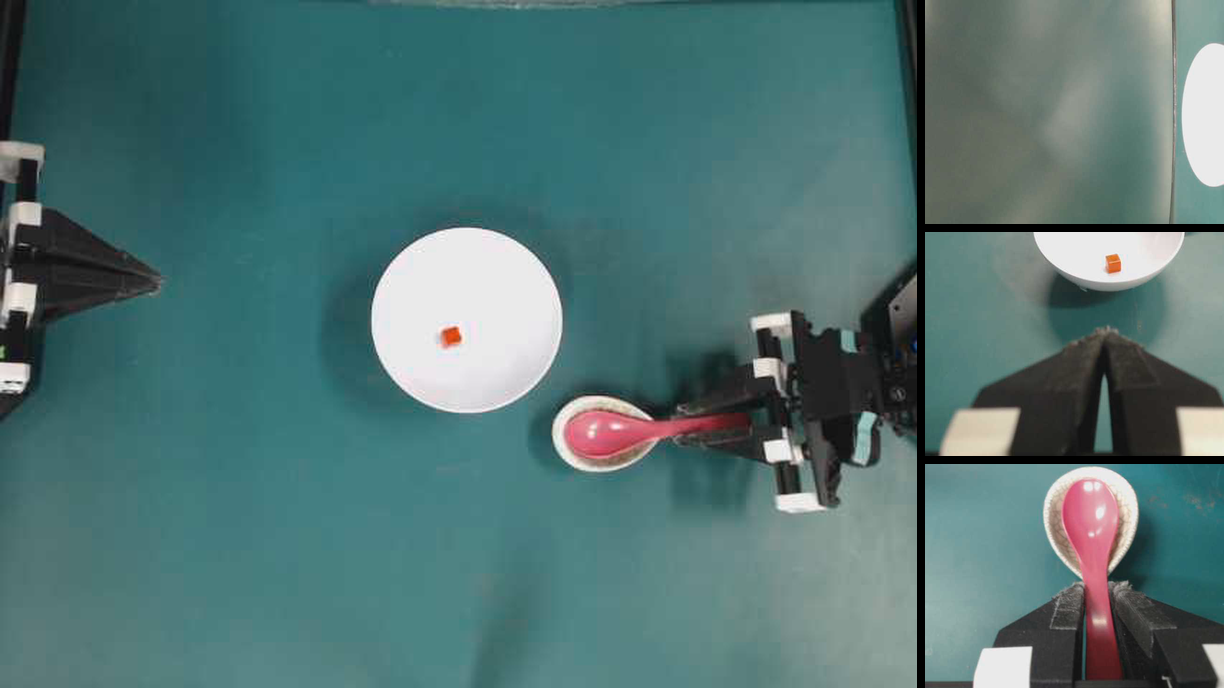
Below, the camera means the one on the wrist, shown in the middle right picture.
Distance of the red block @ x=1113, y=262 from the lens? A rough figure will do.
32 centimetres.
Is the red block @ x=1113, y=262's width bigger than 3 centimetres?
No.
